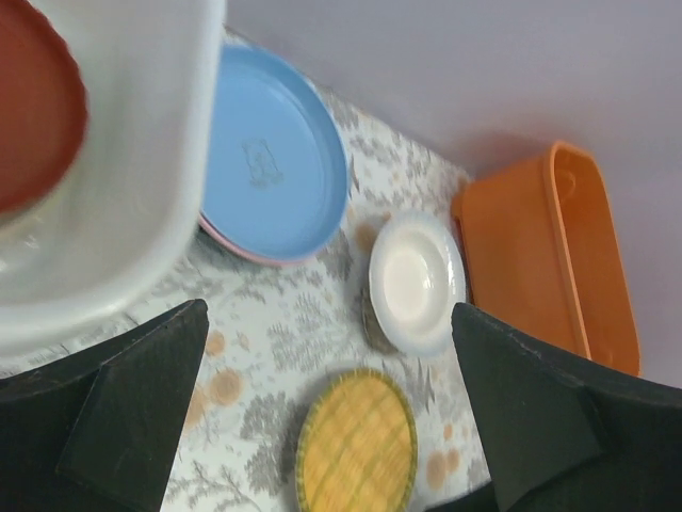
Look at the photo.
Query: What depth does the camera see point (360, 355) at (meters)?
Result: ~0.484 m
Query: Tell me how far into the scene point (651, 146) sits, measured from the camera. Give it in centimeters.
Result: ~66.4 cm
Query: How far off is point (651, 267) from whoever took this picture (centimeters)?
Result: ~74.9 cm
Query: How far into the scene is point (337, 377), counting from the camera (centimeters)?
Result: ~45.3 cm
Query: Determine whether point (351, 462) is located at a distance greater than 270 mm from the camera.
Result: yes
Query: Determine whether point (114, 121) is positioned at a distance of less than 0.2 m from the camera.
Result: no
